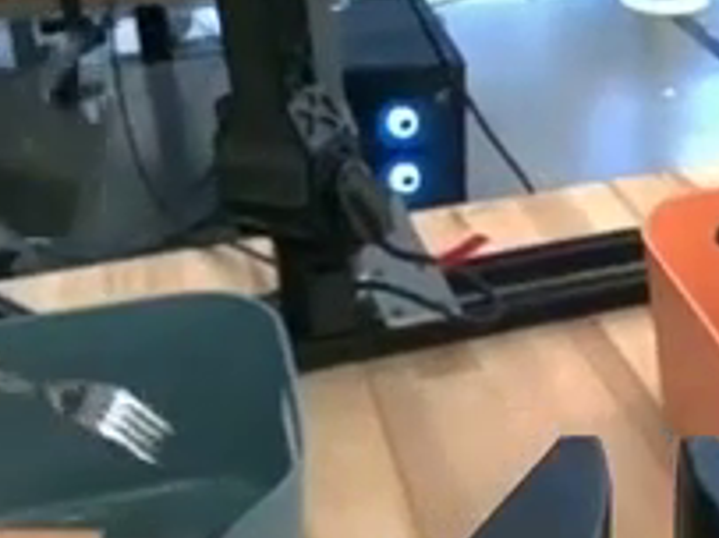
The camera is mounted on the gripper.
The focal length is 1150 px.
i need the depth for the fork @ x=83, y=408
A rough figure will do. Approx. 55 cm.
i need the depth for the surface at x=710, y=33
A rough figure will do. Approx. 370 cm.
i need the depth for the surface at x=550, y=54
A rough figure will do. Approx. 362 cm.
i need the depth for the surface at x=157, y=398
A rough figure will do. Approx. 64 cm.
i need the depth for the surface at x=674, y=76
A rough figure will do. Approx. 340 cm.
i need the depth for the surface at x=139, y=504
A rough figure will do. Approx. 66 cm.
